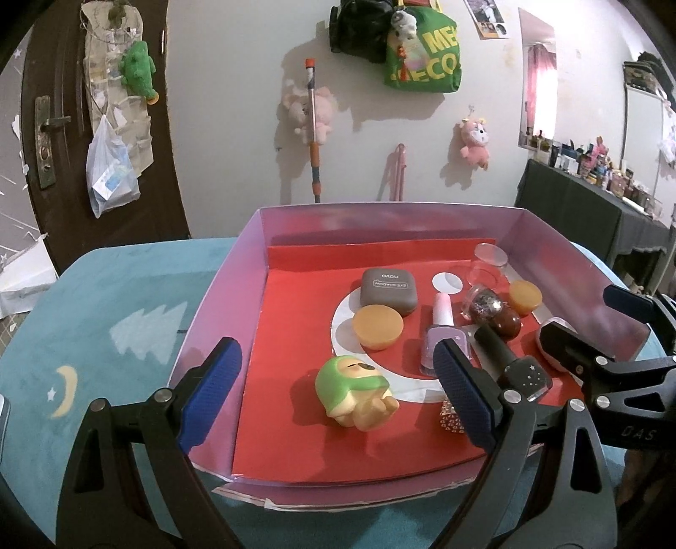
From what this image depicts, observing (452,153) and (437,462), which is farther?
(452,153)

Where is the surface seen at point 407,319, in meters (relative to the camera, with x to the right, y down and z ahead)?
(0.060, 0.042, 0.211)

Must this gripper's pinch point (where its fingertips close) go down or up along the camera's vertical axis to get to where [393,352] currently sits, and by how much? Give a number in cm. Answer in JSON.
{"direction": "down", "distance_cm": 2.7}

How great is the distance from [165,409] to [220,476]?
0.069 metres

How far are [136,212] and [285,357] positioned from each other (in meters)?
0.987

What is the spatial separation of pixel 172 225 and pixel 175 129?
46.9 cm

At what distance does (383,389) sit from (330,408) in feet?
0.094

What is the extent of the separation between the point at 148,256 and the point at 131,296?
3.61 inches

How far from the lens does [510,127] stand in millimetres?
972

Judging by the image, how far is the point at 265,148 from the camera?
103.6 cm

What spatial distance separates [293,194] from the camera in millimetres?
1170

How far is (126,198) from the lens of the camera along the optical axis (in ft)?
1.991

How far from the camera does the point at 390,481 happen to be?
10.1 centimetres

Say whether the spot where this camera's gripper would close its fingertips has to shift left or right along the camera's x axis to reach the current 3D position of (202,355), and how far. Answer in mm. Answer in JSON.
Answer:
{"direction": "left", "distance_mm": 67}

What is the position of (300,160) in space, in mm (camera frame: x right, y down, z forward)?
(-156, -482, 1078)

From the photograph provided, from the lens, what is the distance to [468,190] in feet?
3.868

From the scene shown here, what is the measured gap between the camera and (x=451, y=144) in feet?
3.431

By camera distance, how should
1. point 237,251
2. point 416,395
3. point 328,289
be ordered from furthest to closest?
1. point 328,289
2. point 237,251
3. point 416,395

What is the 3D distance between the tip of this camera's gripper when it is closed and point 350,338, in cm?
6.7

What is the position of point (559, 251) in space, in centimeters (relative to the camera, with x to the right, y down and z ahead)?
(24.0, -1.9, 20.2)

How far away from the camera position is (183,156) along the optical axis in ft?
3.317

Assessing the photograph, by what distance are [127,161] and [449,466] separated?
936 mm

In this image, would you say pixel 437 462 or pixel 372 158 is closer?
pixel 437 462

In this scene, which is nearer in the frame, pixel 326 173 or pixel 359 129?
pixel 359 129

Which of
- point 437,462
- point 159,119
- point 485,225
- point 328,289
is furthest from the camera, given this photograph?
point 159,119

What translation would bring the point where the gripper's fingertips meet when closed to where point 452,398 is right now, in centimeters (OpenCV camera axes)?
(4.5, 1.5, -4.6)

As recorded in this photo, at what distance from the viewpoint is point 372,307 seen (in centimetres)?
19.9
